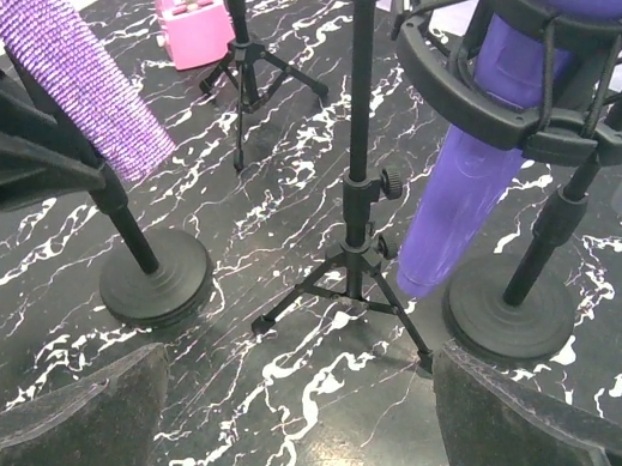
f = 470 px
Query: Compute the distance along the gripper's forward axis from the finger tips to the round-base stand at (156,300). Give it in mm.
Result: Along the tool axis, the round-base stand at (156,300) sits beyond the tool tip by 196 mm.
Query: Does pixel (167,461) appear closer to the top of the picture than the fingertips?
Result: No.
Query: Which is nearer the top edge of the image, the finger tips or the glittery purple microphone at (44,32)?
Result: The glittery purple microphone at (44,32) is nearer the top of the image than the finger tips.
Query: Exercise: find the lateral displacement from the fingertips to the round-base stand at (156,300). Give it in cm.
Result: Measured sideways from the fingers, the position of the round-base stand at (156,300) is 13.5 cm to the left.
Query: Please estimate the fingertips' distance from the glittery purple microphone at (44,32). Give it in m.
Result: The glittery purple microphone at (44,32) lies roughly 0.198 m from the fingertips.
